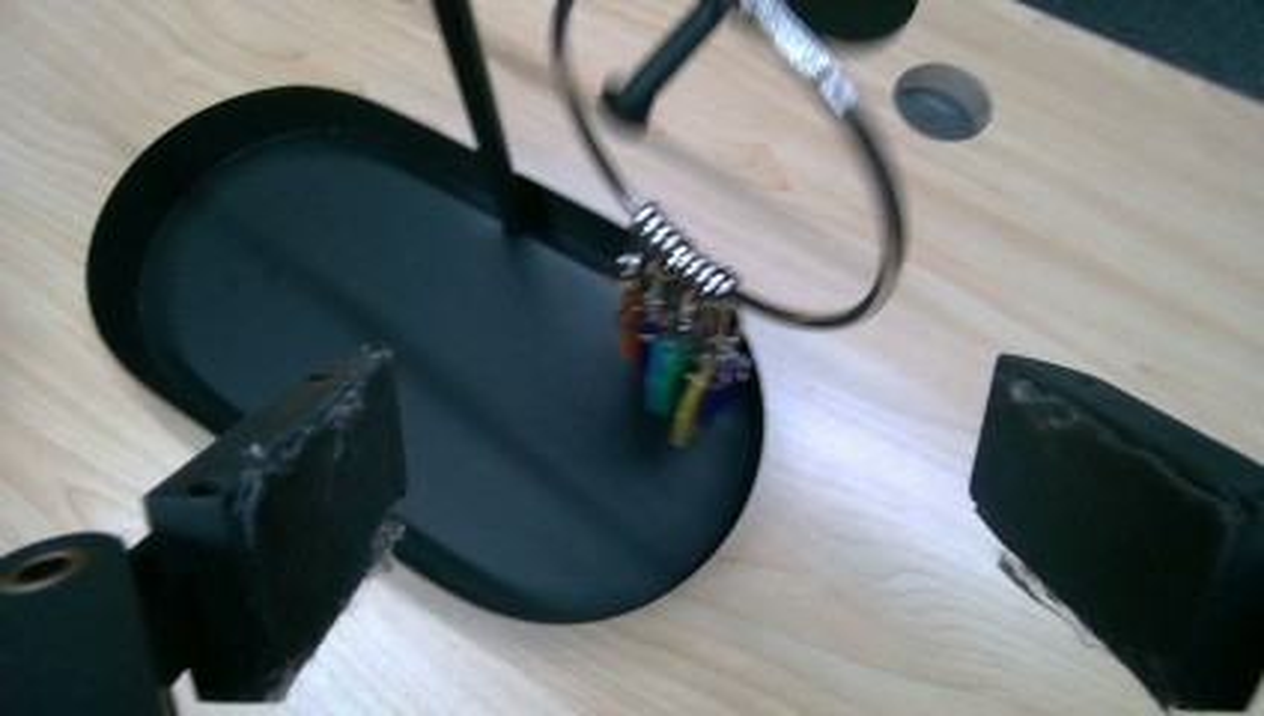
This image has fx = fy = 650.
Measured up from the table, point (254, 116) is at 24 mm.
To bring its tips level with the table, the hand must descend 159 mm.
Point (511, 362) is 0 mm above the table.
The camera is 268 mm above the table.
